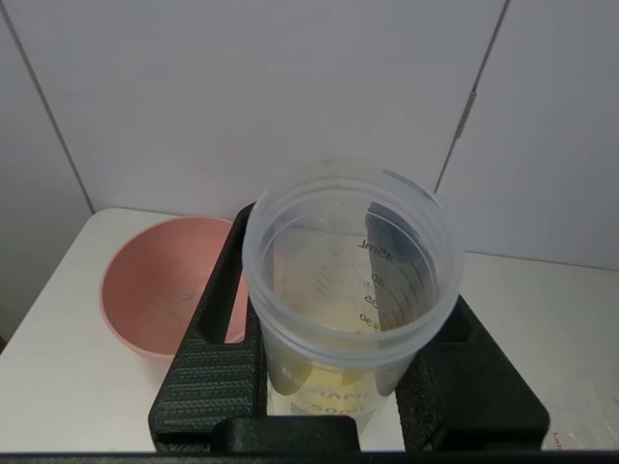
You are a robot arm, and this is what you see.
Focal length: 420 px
### What's the distance from my viewpoint to the spot at pixel x=196, y=235?
41.5 cm

### From the camera's point of view, is the spot at pixel x=201, y=280 more than 70 cm away? Write 1 for yes and 0 for no.
0

### the depth at the spot at pixel x=387, y=118?
37.3 cm

### At what distance from the camera does the spot at pixel x=64, y=59 appear?
35.5 cm

### Of the two, the spot at pixel x=158, y=191 and the spot at pixel x=376, y=38, which is closest to the camera?
the spot at pixel x=376, y=38

